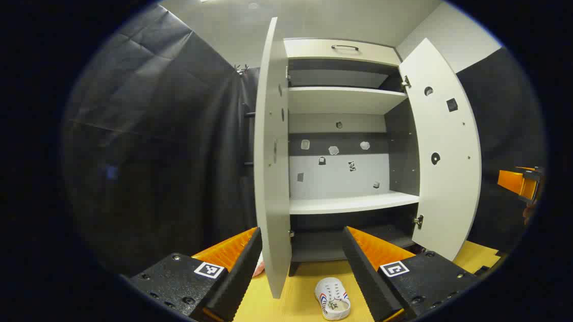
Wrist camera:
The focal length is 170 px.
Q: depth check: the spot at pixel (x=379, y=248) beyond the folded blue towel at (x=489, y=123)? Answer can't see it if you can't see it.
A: can't see it
Q: is the white shoe cabinet at (x=340, y=48) further away than 90 cm from cam
Answer can't see it if you can't see it.
A: No.
Q: How far off is the spot at pixel (x=242, y=56) from whoever took this picture in cm?
A: 116.2
